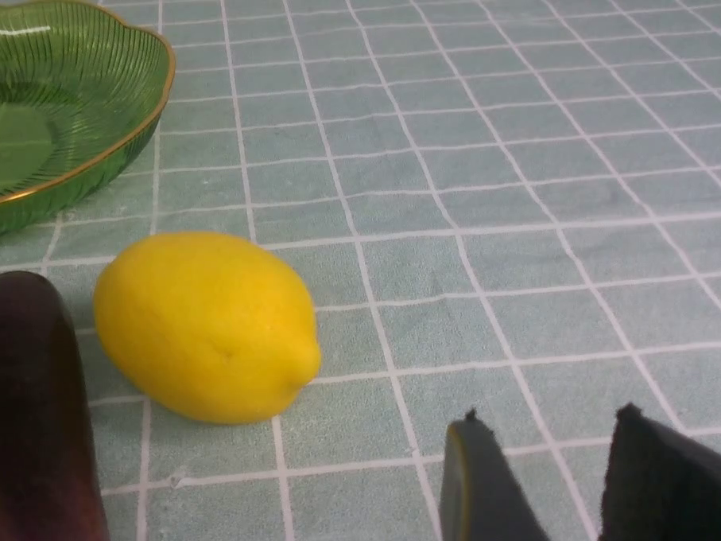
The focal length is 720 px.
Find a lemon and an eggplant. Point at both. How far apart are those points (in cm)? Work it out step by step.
Lemon: at (207, 331), depth ~ 23.2 cm
Eggplant: at (19, 376), depth ~ 22.2 cm
Gap across the image ~ 5.8 cm
Depth gap = 23.2 - 22.2 = 1.0 cm
Straight-line distance = sqrt(gap across the image**2 + depth gap**2) = sqrt(5.8**2 + 1.0**2) = 5.9 cm
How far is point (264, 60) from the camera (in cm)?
48.8
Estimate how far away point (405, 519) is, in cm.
24.2
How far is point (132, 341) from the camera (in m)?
0.246
